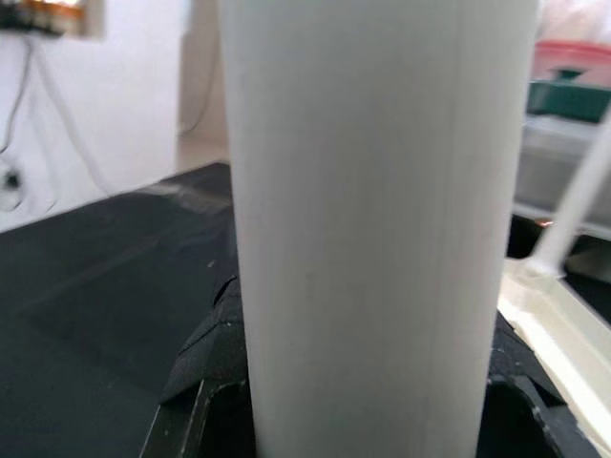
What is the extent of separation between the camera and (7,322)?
334 mm

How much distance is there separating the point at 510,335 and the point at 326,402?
39mm

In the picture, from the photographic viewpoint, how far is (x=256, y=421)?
0.060 metres

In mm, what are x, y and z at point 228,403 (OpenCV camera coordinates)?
(-12, 28, 60)

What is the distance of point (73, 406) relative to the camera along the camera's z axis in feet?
0.920

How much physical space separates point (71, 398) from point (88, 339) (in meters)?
0.061

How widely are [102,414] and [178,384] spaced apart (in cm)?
27.7

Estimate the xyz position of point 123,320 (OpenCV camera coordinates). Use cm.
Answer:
(-17.4, 9.0, 36.6)

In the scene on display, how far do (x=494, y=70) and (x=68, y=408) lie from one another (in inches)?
13.38

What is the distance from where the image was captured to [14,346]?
315mm

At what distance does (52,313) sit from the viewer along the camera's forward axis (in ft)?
1.164

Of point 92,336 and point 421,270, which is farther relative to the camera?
point 92,336

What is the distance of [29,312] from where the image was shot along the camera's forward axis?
350mm

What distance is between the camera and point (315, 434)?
57 mm

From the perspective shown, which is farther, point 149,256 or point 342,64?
point 149,256

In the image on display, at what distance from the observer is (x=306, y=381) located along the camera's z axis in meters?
0.055

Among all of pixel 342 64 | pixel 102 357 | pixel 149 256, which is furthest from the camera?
pixel 149 256
